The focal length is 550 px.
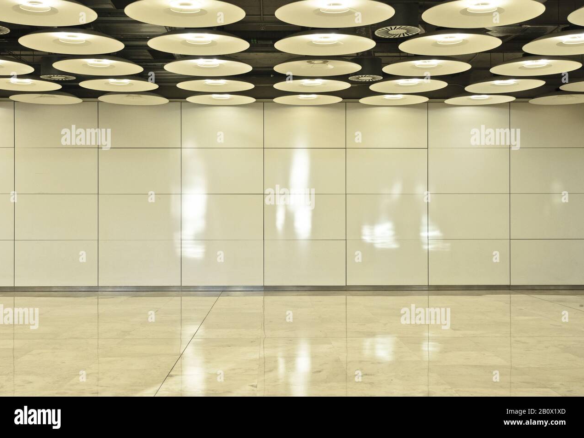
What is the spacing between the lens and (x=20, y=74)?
13.3 m

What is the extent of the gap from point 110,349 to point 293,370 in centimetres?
352

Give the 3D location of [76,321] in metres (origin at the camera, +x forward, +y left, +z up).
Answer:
(12.33, 4.85, -2.32)

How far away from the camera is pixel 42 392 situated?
728 cm

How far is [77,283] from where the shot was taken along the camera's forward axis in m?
17.6

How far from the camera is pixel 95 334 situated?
433 inches

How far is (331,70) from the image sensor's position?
12.5 meters

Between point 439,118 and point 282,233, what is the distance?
6.34 meters

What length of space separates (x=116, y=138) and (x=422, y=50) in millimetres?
10612

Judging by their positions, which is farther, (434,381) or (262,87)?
(262,87)

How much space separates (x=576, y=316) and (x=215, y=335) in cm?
853

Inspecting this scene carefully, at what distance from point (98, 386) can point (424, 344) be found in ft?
18.9

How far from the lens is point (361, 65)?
12991 mm

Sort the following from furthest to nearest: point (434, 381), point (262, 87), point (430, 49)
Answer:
point (262, 87) > point (430, 49) > point (434, 381)

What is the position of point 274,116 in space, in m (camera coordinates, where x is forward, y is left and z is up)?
(17.81, 0.55, 3.34)

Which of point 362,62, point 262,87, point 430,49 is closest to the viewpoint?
point 430,49

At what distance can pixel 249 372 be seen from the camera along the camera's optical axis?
8.16 meters

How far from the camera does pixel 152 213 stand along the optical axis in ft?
58.0

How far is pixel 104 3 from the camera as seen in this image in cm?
1021

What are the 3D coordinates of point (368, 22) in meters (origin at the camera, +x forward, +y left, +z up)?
(9.08, -1.27, 3.24)

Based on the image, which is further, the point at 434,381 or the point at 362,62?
the point at 362,62

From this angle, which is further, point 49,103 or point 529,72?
point 49,103

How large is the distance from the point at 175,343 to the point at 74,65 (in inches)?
264
